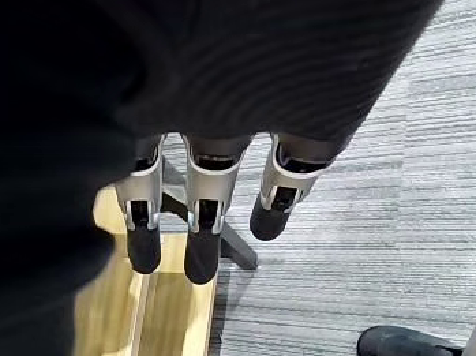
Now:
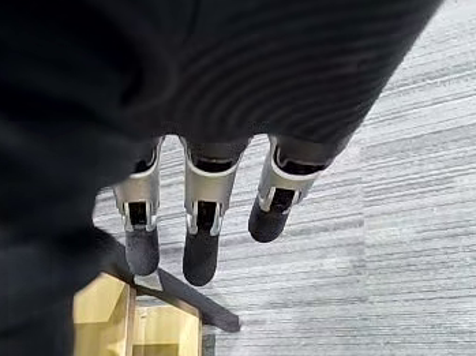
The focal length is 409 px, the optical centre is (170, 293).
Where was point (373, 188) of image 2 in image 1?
[417, 128]
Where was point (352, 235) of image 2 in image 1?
[388, 176]
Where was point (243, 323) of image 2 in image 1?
[261, 262]
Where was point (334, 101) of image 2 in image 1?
on the gripper
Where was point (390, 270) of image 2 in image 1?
[422, 217]
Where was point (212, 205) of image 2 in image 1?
on the gripper
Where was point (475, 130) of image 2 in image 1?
out of view
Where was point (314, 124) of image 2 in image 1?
on the gripper
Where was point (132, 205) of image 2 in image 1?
on the gripper
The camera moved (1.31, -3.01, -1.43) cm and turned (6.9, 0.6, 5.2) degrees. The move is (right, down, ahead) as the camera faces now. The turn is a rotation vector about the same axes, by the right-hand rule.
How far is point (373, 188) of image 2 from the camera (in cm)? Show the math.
Same point in image 1: (417, 128)
Lens distortion: small
Corrected for the turn = (417, 128) rotated by (-6.9, -0.6, -5.2) degrees = (388, 163)
Parallax in y = 163 - 188 = -25 px
Pixels from centre = 163 - 293 = -130 px
Depth = (focal length * move down - pixels from centre * move ahead) / parallax = (409 * (-3.01) - (-130) * (-1.43)) / (-25) = (-1231.09 - 185.9) / (-25) = -1416.99 / (-25) = 56.7 cm
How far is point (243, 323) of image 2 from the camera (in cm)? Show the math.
Same point in image 1: (261, 262)
Lens distortion: small
Corrected for the turn = (261, 262) rotated by (-6.9, -0.6, -5.2) degrees = (255, 303)
Parallax in y = 303 - 323 = -20 px
Pixels from centre = 303 - 293 = 10 px
Depth = (focal length * move down - pixels from centre * move ahead) / parallax = (409 * (-3.01) - 10 * (-1.43)) / (-20) = (-1231.09 - (-14.3)) / (-20) = -1216.79 / (-20) = 60.8 cm
